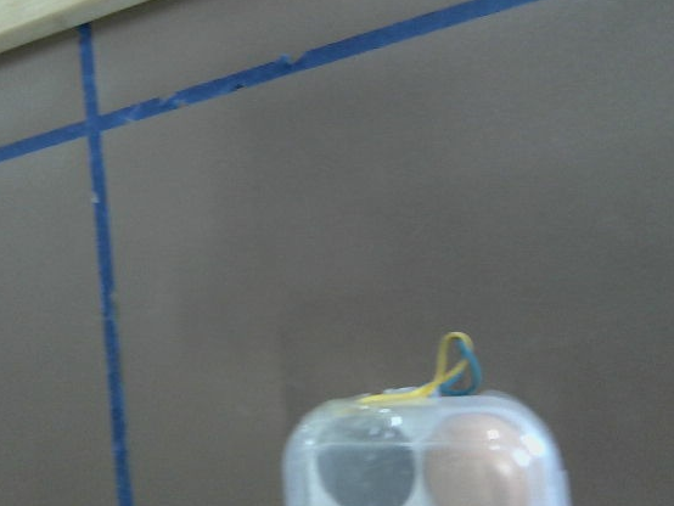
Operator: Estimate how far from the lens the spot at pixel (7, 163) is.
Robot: ~355 mm
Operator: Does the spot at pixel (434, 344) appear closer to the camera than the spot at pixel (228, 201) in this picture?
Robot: Yes
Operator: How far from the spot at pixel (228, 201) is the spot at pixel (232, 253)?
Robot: ~29 mm
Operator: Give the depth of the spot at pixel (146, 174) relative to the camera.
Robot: ~321 mm
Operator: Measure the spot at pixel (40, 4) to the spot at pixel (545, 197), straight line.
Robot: ~314 mm
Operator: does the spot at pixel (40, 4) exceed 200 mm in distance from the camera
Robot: Yes
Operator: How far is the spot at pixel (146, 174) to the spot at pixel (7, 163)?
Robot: ~107 mm
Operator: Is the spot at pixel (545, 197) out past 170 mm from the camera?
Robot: Yes
